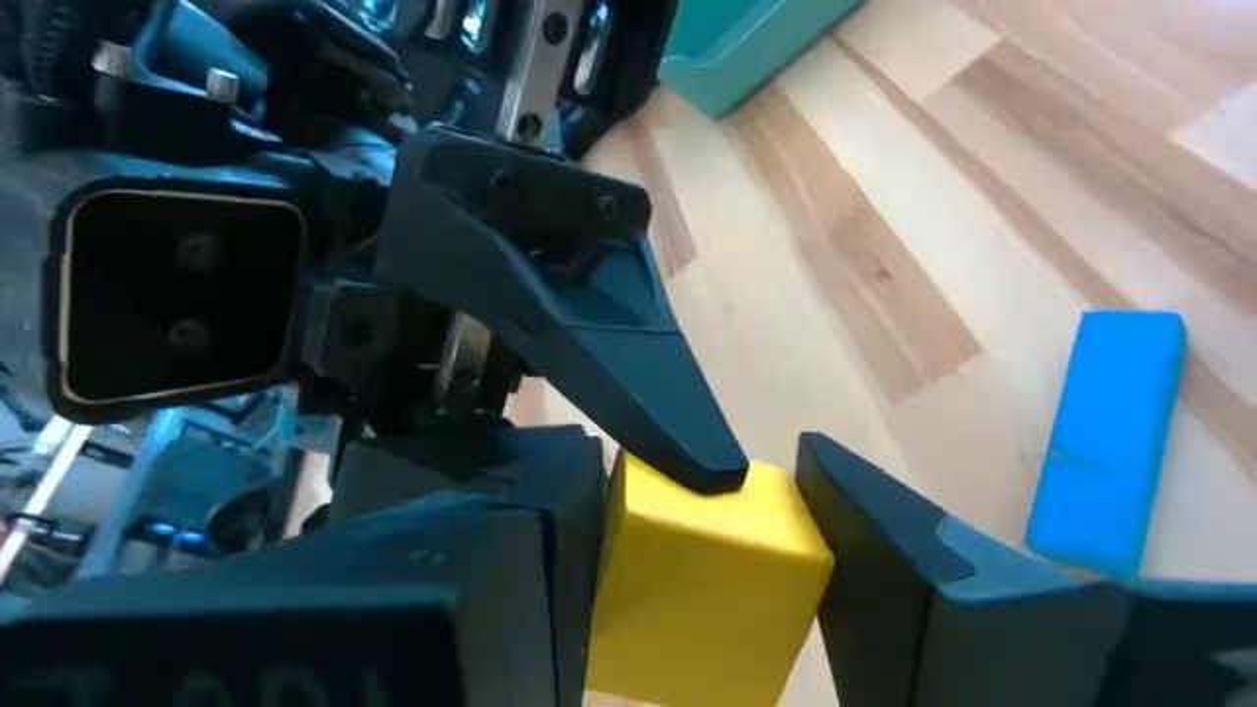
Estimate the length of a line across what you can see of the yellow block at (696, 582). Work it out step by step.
True size ≈ 3.0 cm
Endpoints: (604, 570), (820, 598)
Apparent size = sqrt((820 - 604)^2 + (598 - 570)^2) = 218 px
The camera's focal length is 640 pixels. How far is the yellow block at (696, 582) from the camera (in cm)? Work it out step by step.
Depth = focal length * true size / apparent size = 640 * 3.0 / 218 = 8.8 cm
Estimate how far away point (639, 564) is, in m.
0.086
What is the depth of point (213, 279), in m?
0.125
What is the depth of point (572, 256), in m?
0.135
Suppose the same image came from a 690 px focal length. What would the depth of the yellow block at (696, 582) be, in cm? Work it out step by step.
Depth = focal length * true size / apparent size = 690 * 3.0 / 218 = 9.5 cm
